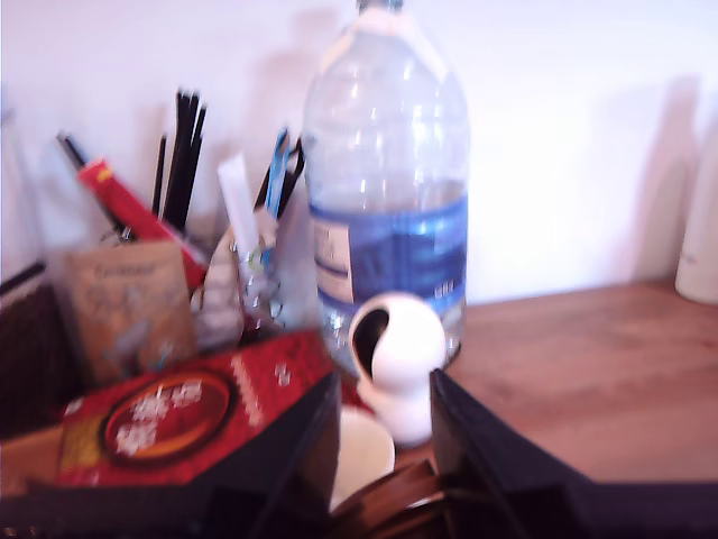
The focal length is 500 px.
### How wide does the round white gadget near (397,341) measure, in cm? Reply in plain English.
In reality, the round white gadget near (397,341) is 6 centimeters wide.

